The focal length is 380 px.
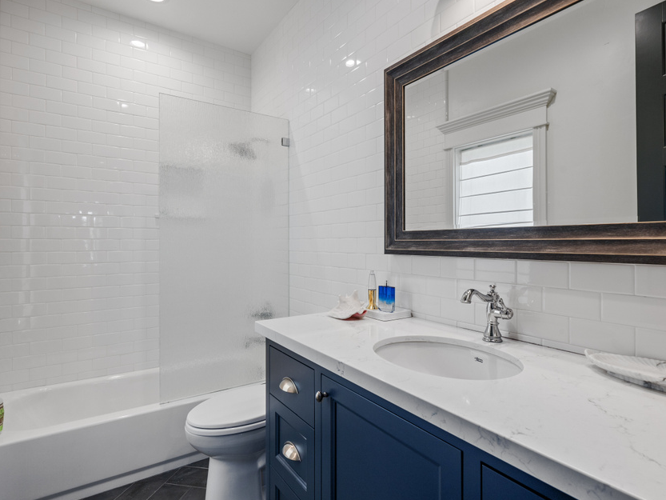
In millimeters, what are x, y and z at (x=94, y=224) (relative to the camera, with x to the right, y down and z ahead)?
(-1611, -175, 2655)

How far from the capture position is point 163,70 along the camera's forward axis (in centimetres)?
285

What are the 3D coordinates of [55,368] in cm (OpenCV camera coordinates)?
(-179, 76, 256)

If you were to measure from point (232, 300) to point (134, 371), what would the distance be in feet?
3.50

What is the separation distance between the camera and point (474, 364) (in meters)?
1.17

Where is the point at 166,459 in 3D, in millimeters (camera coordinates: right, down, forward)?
(-934, 1184, 2208)

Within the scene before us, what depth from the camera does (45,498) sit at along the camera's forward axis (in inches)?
76.4

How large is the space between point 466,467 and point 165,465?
2106 mm

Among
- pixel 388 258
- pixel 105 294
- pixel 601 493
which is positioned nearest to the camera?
pixel 601 493

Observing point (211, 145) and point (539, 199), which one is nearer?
point (539, 199)

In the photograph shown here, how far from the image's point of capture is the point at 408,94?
5.29 ft

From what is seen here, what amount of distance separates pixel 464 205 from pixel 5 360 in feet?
9.28

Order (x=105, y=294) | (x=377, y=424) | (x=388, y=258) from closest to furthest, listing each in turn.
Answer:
(x=377, y=424) → (x=388, y=258) → (x=105, y=294)

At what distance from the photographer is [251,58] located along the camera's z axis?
10.5ft

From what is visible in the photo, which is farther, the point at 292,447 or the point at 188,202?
the point at 188,202

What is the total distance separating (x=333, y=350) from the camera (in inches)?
44.4

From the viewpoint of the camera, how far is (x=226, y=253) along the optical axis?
2.35m

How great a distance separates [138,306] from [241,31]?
2.16 metres

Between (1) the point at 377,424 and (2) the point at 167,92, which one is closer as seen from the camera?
(1) the point at 377,424

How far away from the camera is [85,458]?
2010mm

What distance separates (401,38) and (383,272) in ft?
3.47

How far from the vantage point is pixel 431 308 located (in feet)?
4.97

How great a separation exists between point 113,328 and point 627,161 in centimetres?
301
